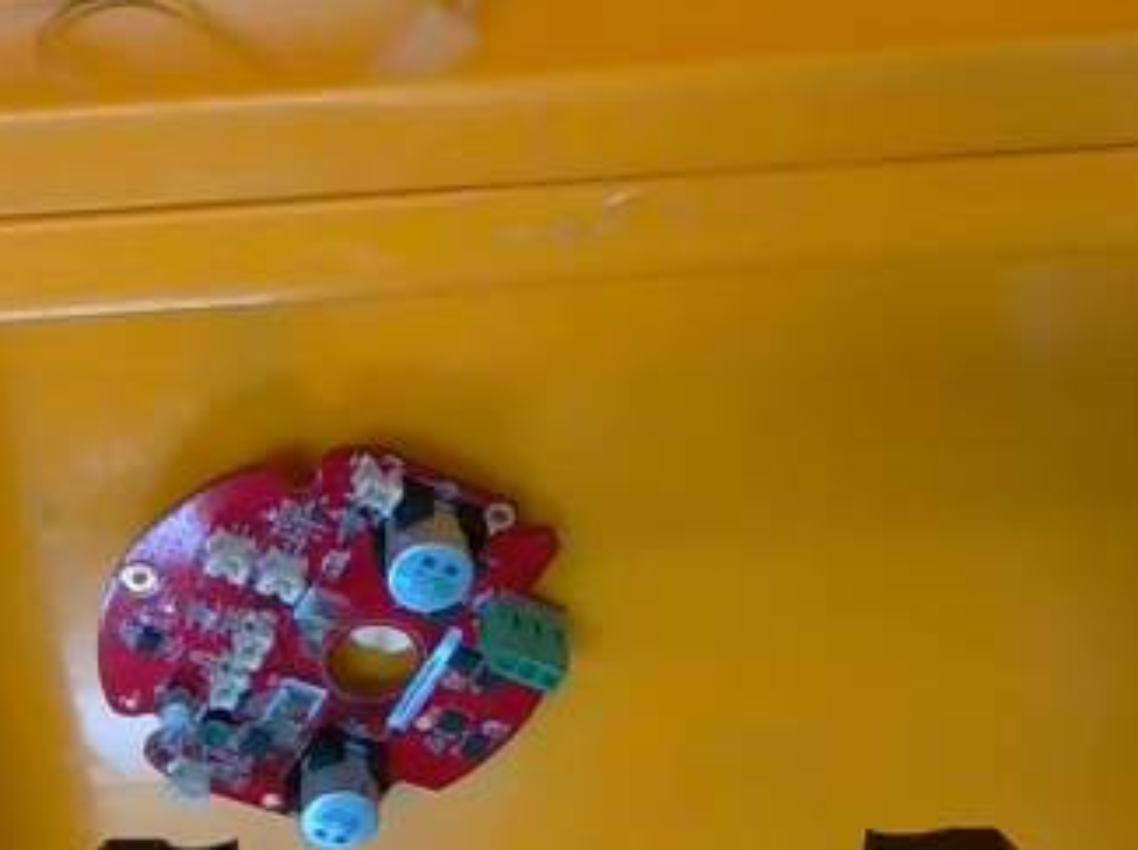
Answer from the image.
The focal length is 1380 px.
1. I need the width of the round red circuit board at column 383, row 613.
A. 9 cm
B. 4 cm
A
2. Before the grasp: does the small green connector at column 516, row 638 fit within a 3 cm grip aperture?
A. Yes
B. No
A
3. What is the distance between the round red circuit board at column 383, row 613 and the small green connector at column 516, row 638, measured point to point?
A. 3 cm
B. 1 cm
A
